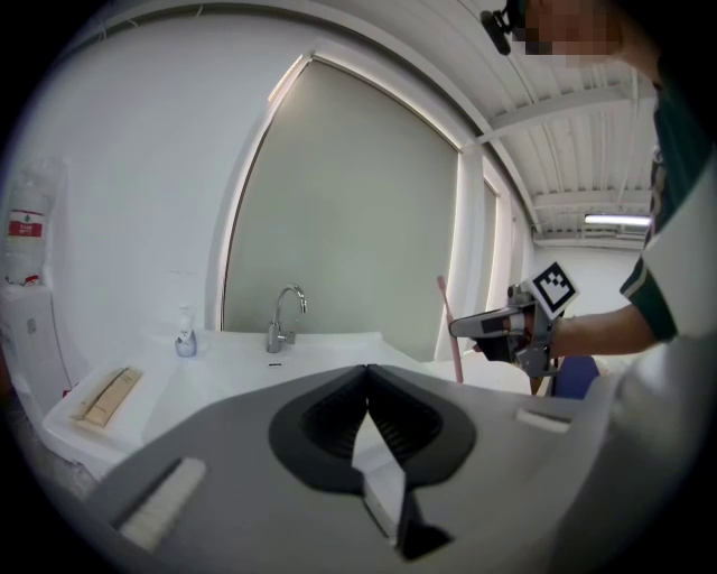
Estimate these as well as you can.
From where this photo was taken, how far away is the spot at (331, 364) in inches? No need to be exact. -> 23
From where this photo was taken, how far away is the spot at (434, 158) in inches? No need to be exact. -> 44
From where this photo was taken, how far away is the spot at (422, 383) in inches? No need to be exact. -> 3
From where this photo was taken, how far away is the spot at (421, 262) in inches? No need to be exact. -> 45
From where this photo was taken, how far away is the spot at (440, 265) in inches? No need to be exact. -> 50
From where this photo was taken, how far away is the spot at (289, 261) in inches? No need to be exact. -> 28
